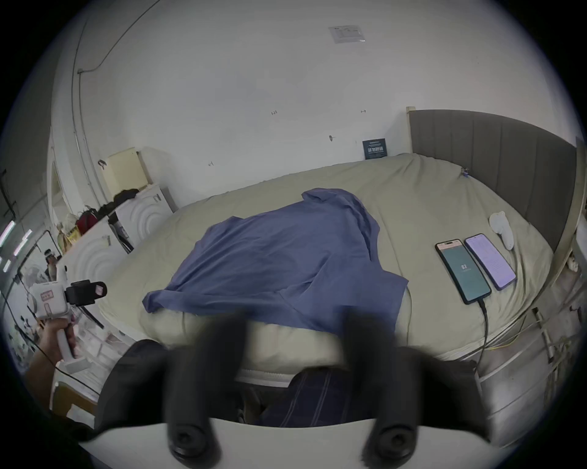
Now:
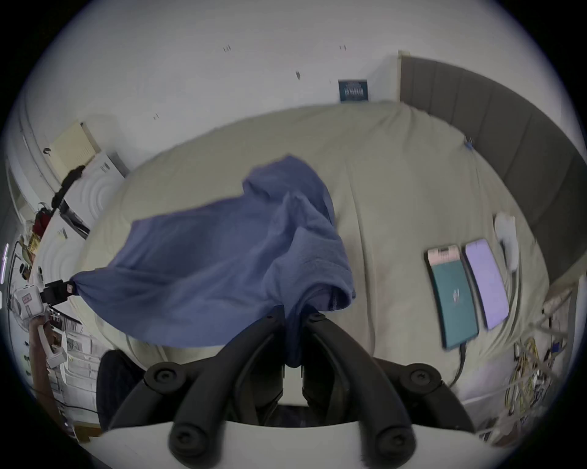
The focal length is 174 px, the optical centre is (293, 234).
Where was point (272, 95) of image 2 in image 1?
[310, 155]
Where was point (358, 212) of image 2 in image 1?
[386, 228]
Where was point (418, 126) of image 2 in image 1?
[426, 169]
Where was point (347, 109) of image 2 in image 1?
[371, 164]
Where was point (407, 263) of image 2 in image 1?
[424, 251]
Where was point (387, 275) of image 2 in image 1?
[411, 259]
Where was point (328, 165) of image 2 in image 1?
[362, 203]
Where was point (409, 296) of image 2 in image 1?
[428, 270]
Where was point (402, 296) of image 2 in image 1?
[424, 270]
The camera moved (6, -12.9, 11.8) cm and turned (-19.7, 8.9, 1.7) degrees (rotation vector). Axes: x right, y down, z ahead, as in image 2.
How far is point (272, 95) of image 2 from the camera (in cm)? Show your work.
Same point in image 1: (310, 155)
Lens distortion: too large to triangulate
Estimated depth ≈ 79.8 cm
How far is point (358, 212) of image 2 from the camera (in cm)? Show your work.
Same point in image 1: (386, 228)
Lens distortion: too large to triangulate
Estimated depth ≈ 29.7 cm
